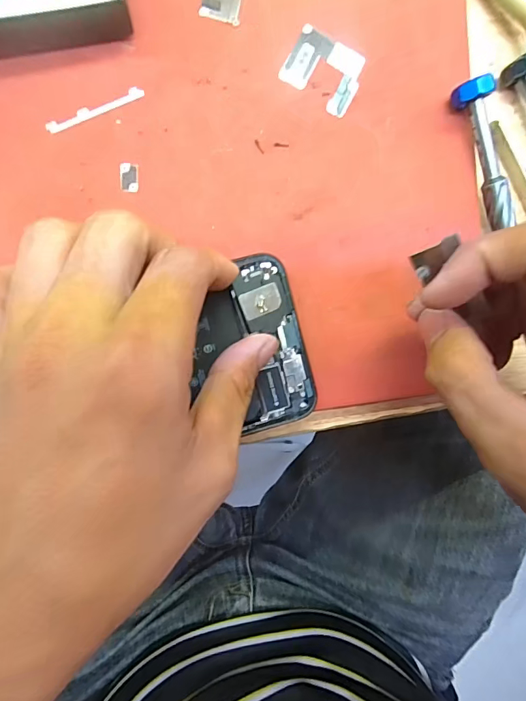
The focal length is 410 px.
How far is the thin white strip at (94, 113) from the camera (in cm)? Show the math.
Edge pixels: (46, 131), (143, 90)
Actual span ≈ 4.4 cm
Span in the image = √((143 - 46)² + (131 - 90)²) = 105 px
Distance from the camera = focal length × actual span / span in the image = 410 × 4.4 / 105 = 17.2 cm
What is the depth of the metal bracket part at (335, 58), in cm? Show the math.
Edge pixels: (289, 52), (357, 91)
Actual span ≈ 3.5 cm
Span in the image = √((357 - 289)² + (91 - 52)²) = 78 px
Distance from the camera = focal length × actual span / span in the image = 410 × 3.5 / 78 = 18.4 cm
